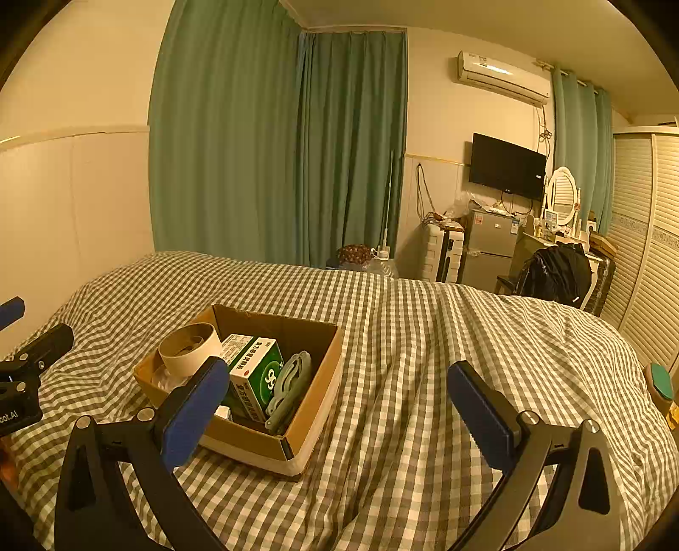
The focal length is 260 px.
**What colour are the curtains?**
The curtains are a muted green.

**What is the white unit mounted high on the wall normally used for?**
Cooling or heating the room.

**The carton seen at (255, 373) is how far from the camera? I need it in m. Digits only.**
0.27

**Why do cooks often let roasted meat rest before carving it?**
Resting helps the meat hold on to its juices when it is cut.

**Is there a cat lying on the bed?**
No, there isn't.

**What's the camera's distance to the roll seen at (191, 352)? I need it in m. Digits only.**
0.25

